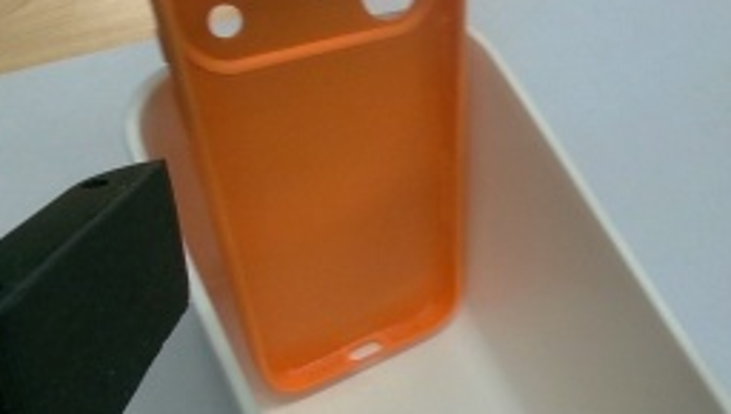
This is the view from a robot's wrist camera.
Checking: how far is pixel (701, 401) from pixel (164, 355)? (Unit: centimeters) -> ~16.3 cm
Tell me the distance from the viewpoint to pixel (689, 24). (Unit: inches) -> About 13.1 in from the camera.
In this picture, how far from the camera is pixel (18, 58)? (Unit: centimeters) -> 28.2 cm from the camera.
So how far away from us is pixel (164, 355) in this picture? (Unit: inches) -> Around 8.3 in.
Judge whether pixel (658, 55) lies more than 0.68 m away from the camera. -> no
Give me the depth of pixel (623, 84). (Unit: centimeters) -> It's roughly 30.3 cm from the lens.
